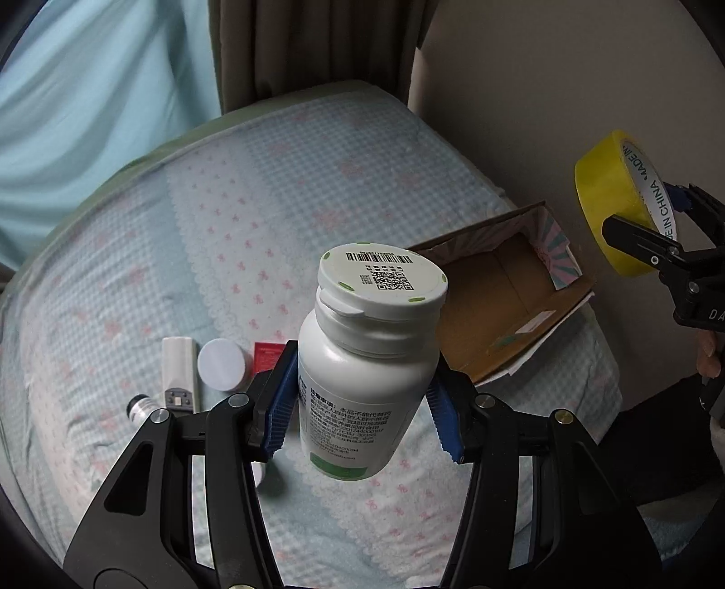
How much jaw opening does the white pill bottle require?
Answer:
roughly 4.5 centimetres
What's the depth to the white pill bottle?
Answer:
roughly 7.6 centimetres
